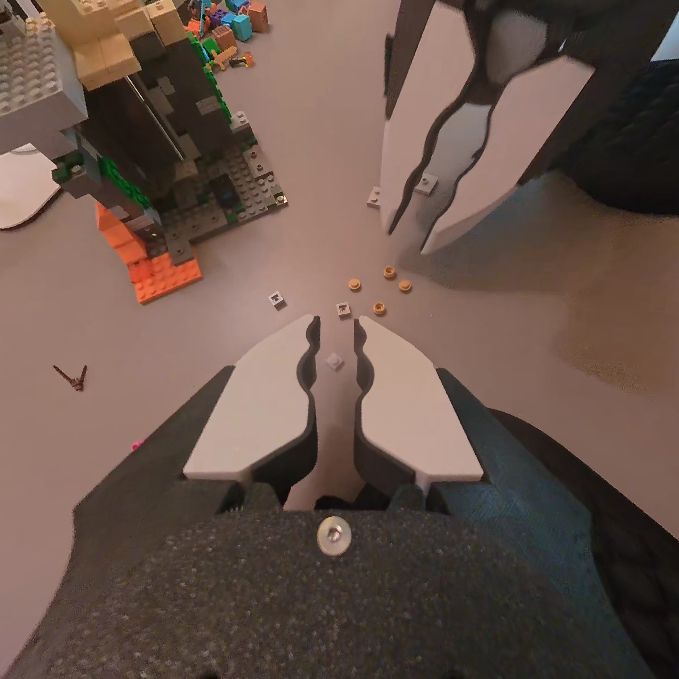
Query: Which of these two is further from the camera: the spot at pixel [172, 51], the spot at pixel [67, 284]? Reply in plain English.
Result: Between the spot at pixel [172, 51] and the spot at pixel [67, 284], the more distant from the lens is the spot at pixel [67, 284].
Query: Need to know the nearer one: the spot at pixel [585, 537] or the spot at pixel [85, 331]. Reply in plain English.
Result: In this photo, of the spot at pixel [585, 537] and the spot at pixel [85, 331], the one closer to the camera is the spot at pixel [585, 537].
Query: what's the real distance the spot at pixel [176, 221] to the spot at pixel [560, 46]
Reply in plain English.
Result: The Euclidean distance from the spot at pixel [176, 221] to the spot at pixel [560, 46] measures 24.4 cm.
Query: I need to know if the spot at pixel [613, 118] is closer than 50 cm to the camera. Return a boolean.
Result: true
